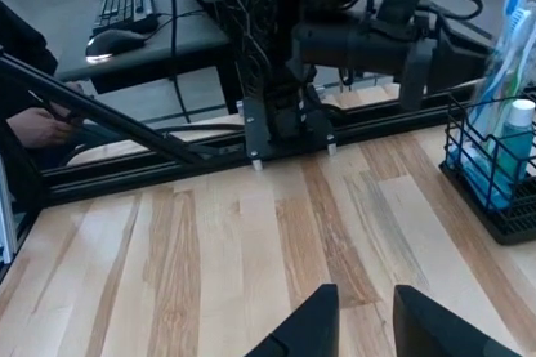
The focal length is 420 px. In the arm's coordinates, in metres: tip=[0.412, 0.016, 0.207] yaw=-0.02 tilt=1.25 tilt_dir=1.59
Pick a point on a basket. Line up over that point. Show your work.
Basket: at (519, 191)
Where the gripper would land: below the image
Offset right in the image ≈ 0.177 m
Offset up in the image ≈ 0.307 m
Image right, in the arm's axes = (cos(yaw), sin(yaw)) = (cos(-0.02), sin(-0.02)) = (1.000, -0.020)
Image up, in the arm's axes = (-sin(yaw), cos(yaw)) = (0.020, 1.000)
Move = offset right × image right + offset up × image up = 0.177 × (1.000, -0.020) + 0.307 × (0.020, 1.000) = (0.183, 0.303) m
New position = tip + move = (0.412, 0.016) + (0.183, 0.303) = (0.595, 0.319) m
Distance to move = √(0.183² + 0.303²) = 0.354 m
Lined up to begin with (within 0.02 m)? 0.354 ≥ 0.02, so no
